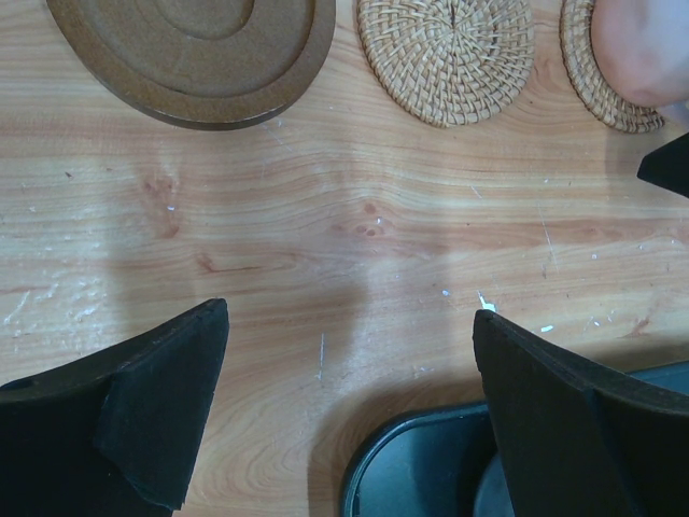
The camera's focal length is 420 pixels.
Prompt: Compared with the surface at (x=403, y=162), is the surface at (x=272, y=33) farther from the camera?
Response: no

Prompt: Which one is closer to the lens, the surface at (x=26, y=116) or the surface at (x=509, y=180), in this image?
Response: surface at (x=26, y=116)

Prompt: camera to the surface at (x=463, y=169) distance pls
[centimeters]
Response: 21.6

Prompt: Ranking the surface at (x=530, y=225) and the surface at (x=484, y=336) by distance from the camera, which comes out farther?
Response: surface at (x=530, y=225)

